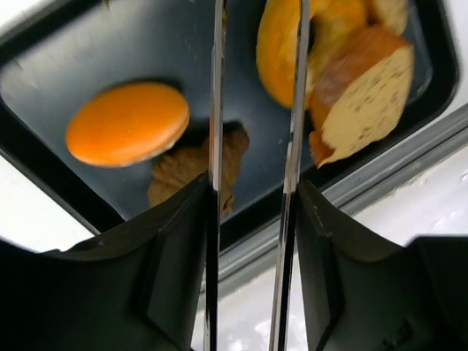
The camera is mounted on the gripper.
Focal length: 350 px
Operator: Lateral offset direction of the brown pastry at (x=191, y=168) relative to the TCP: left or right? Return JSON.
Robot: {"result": "left"}
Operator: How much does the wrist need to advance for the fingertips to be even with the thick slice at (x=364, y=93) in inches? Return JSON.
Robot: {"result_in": 4.1}
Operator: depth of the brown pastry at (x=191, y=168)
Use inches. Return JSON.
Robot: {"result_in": 9.9}
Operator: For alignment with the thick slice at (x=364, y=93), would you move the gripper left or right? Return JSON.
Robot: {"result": "right"}
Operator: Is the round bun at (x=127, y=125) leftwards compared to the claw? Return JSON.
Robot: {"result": true}
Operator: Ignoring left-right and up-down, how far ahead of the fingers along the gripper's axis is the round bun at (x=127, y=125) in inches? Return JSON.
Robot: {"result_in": 2.9}
